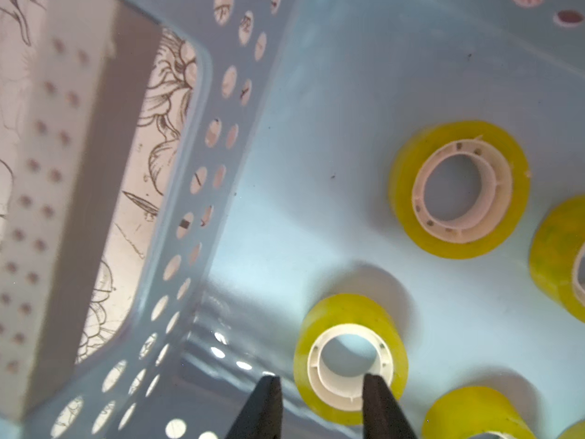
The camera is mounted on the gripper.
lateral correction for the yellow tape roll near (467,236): right
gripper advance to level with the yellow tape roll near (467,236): 4.5 cm
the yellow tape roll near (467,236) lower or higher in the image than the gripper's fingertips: higher
